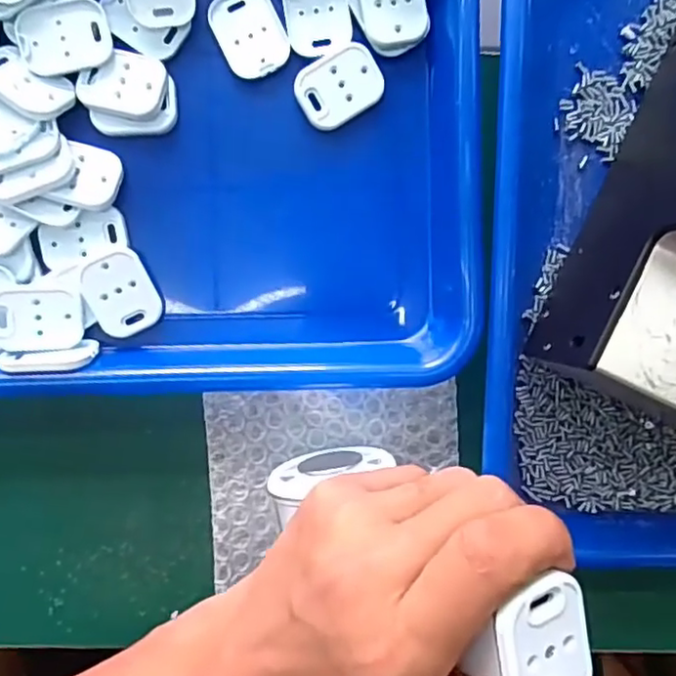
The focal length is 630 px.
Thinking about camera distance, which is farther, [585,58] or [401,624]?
[585,58]

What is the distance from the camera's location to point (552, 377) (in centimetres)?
31.3

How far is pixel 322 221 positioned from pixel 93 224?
10.8 cm

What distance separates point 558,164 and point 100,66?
220mm

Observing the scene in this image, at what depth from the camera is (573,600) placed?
18.1 cm

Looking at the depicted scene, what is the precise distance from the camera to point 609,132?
1.003 ft

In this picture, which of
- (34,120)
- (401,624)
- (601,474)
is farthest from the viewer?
(601,474)

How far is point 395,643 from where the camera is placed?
6.90 inches

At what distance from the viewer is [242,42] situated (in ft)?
0.969

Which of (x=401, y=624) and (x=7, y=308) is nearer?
(x=401, y=624)

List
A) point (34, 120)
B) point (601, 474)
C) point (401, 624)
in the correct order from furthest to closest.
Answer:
1. point (601, 474)
2. point (34, 120)
3. point (401, 624)

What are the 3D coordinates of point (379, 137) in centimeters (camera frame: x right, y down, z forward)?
(2.0, -9.6, 30.4)

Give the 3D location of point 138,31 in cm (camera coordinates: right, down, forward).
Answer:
(-9.2, -14.1, 29.1)

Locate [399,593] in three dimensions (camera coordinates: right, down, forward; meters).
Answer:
(0.018, 0.074, 0.183)

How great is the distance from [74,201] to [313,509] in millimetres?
178

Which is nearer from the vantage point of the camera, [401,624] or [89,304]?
[401,624]

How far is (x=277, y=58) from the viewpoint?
29.6 centimetres

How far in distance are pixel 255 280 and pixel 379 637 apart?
0.178 meters

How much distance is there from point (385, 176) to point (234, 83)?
0.083 m

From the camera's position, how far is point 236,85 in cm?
29.8

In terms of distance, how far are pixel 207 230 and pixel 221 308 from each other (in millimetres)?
38

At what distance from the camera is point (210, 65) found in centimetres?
29.6

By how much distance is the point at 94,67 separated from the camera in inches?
11.41
